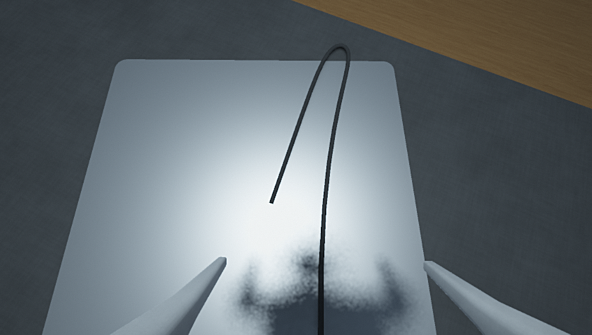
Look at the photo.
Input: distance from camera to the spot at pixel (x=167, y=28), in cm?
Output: About 28.2 cm.
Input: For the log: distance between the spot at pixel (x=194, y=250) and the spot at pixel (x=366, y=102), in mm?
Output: roughly 227 mm
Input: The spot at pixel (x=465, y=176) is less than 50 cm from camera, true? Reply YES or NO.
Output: YES
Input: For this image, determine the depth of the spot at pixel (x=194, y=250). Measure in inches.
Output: Around 8.1 in.
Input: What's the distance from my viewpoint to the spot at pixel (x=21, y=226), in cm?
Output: The spot at pixel (x=21, y=226) sits about 21.1 cm away.
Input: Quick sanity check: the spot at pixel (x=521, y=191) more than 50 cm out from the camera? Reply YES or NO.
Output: NO
